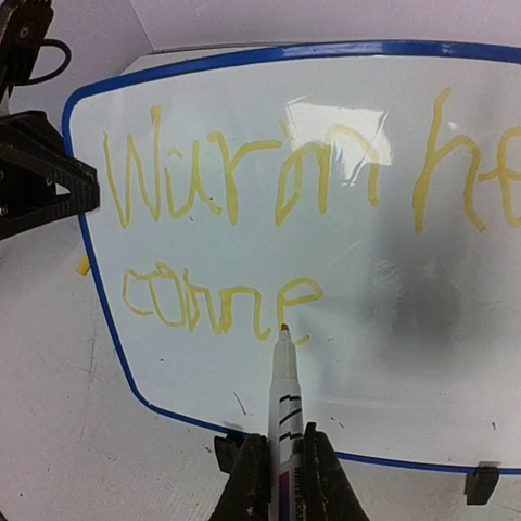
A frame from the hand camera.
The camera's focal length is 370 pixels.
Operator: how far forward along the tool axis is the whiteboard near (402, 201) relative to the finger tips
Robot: ~6.7 cm.
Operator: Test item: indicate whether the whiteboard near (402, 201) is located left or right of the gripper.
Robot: Right.
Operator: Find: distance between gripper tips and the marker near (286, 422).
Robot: ~0.8 cm.
